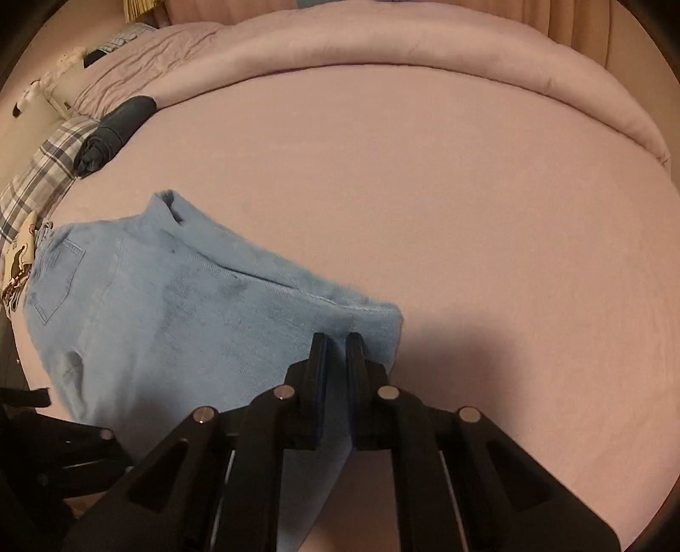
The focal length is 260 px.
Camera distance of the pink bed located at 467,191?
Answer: Roughly 151mm.
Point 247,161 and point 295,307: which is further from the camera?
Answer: Point 247,161.
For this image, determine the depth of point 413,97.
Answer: Roughly 221mm.
